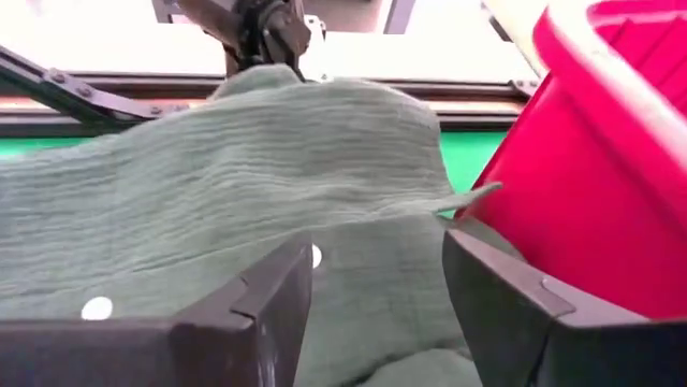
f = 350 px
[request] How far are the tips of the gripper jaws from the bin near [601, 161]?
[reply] 124 millimetres
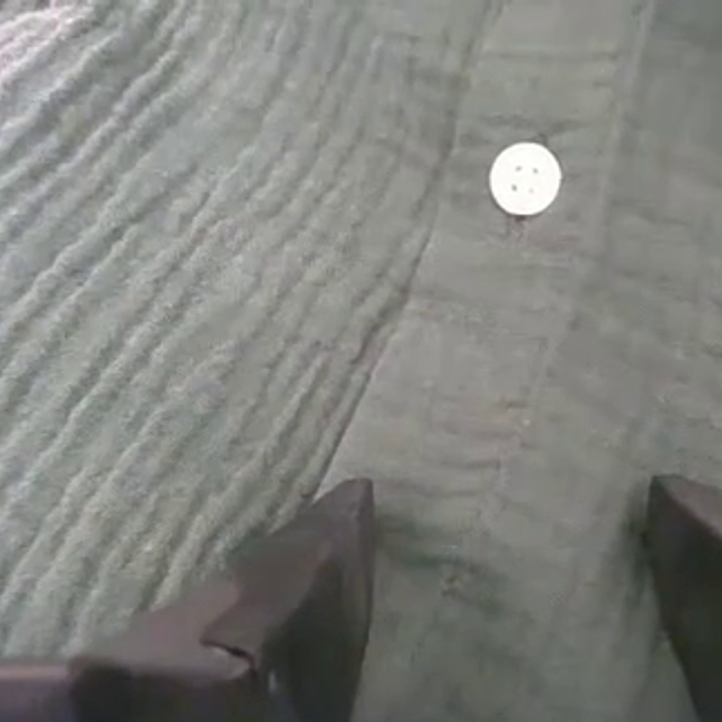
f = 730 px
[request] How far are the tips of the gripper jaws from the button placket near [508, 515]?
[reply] 7 millimetres
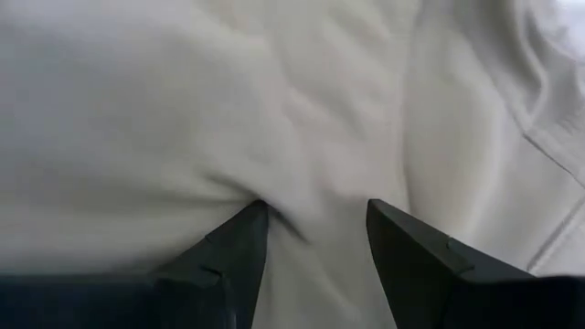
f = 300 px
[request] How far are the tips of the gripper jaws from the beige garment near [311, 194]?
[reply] 10 millimetres
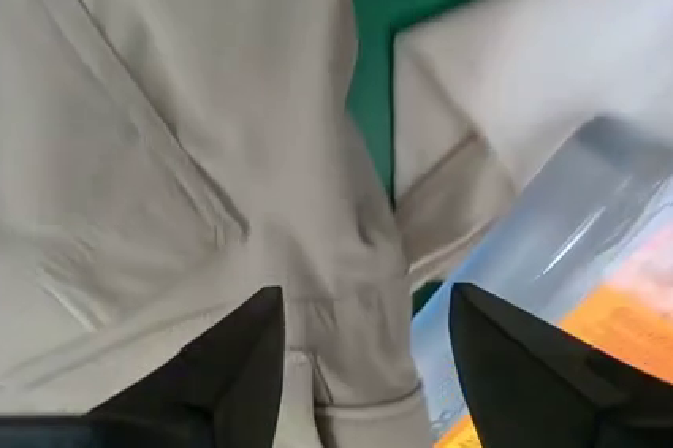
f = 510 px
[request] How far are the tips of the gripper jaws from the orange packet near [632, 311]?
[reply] 92 millimetres
